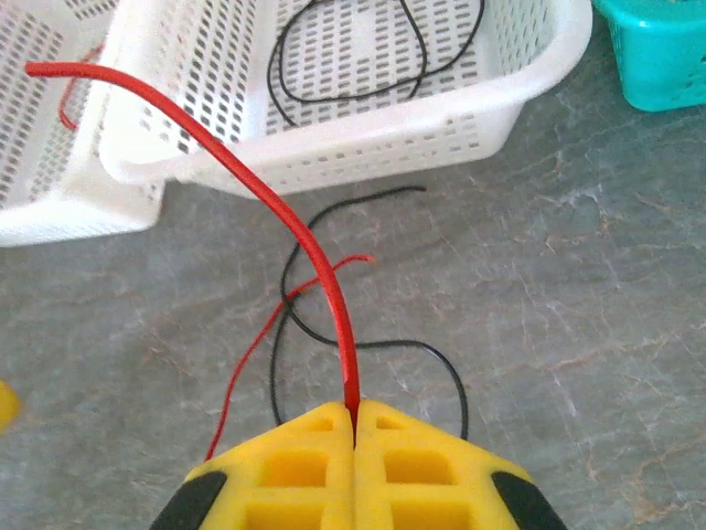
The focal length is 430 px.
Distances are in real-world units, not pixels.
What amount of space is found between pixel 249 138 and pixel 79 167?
0.418 ft

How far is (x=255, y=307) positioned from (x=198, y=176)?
116 millimetres

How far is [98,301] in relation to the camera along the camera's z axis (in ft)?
1.19

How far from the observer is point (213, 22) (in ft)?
1.12

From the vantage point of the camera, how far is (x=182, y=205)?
36.5 centimetres

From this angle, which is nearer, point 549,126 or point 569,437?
point 569,437

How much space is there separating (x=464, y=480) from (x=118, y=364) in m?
0.34

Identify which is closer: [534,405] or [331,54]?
[534,405]

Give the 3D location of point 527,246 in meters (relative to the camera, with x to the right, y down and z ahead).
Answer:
(0.101, -0.009, 0.256)

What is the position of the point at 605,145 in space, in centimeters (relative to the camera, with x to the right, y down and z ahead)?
(15.0, -7.1, 26.0)

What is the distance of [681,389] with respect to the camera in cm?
20.8

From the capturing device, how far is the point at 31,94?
0.46 m

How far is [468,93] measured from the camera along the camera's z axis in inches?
7.07

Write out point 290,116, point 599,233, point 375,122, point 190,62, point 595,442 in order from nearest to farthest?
point 375,122 → point 595,442 → point 599,233 → point 190,62 → point 290,116

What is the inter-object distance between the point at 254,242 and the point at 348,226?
7.6 cm

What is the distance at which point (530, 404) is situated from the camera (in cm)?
22.8

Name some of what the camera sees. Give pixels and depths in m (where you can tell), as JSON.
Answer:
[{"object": "thin black wire", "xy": [392, 343]}, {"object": "mottled grey table", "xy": [574, 287], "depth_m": 0.240}, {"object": "thin red wire", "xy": [320, 265]}]

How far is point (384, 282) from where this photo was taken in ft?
0.92
